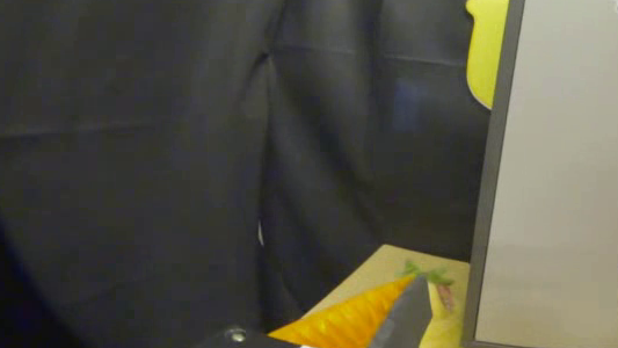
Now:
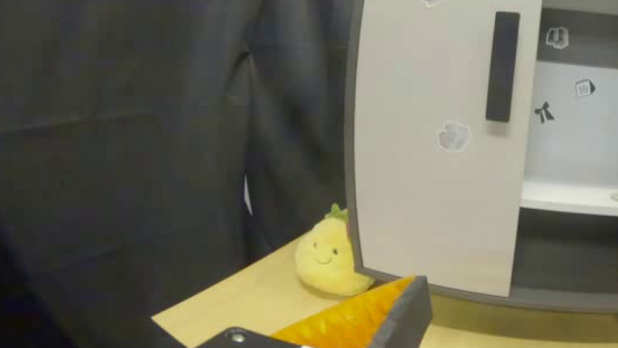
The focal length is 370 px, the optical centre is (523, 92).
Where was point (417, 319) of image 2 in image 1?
on the gripper
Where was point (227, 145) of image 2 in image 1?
[240, 170]
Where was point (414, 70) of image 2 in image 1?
[602, 103]
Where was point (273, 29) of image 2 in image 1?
[301, 28]
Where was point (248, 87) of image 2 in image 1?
[267, 98]
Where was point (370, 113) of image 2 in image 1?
[528, 159]
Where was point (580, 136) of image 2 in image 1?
out of view
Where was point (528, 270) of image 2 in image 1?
out of view
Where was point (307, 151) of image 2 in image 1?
[341, 179]
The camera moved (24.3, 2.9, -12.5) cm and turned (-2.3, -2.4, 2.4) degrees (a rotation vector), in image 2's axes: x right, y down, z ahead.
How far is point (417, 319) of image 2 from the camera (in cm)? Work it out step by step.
Match in image 1: it moves with the camera, so can't triangulate
Depth by eye: about 11.7 cm
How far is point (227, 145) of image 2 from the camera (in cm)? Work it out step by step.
Match in image 1: (240, 170)
Lens distortion: too large to triangulate
Depth by eye: about 82.2 cm
